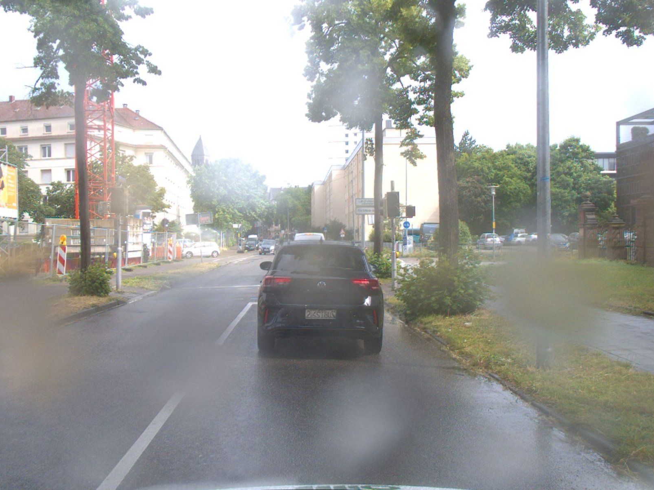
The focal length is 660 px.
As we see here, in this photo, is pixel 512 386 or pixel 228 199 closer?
pixel 512 386

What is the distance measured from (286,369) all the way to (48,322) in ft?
20.8

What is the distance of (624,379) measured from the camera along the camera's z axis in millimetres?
6983

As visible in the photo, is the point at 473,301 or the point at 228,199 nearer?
the point at 473,301

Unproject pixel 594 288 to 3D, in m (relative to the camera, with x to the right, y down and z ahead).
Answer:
(6.57, 1.02, 16.38)

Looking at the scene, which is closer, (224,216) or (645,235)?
(645,235)

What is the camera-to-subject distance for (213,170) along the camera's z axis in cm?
7849

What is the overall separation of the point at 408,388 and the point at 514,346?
171 cm

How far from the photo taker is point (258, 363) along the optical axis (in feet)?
27.9

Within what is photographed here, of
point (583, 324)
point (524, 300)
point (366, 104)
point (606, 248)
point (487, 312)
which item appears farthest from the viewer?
point (606, 248)

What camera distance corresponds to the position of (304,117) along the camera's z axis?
27.0 meters

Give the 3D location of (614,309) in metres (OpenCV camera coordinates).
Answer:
(5.72, 1.23, 13.27)

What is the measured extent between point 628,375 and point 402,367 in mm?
2621

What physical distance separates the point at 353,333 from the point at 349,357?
36 centimetres

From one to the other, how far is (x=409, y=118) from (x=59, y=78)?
14.3 metres

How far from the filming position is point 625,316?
1193cm

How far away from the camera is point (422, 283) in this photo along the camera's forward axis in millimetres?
12999

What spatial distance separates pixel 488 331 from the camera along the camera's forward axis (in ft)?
34.5

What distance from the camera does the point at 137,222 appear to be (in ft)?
144

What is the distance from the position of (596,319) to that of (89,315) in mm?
10456

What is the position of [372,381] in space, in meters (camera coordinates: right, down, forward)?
(0.58, 1.68, 8.50)

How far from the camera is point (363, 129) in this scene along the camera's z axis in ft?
78.0

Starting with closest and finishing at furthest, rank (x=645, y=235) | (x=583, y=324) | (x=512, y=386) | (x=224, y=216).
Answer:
(x=512, y=386) < (x=583, y=324) < (x=645, y=235) < (x=224, y=216)
